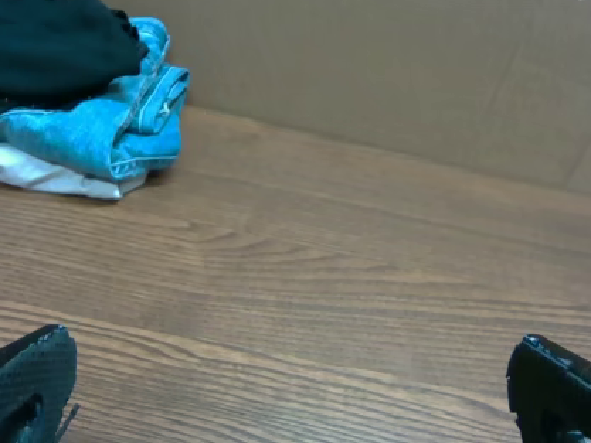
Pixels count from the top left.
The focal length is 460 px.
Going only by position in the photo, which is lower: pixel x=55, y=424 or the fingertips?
In the photo, pixel x=55, y=424 appears lower than the fingertips.
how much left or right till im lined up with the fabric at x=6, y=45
8.7 in left or so.
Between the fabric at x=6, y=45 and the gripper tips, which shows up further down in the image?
The gripper tips are further down in the image.
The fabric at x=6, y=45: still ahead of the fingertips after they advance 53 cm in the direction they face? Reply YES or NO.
NO.
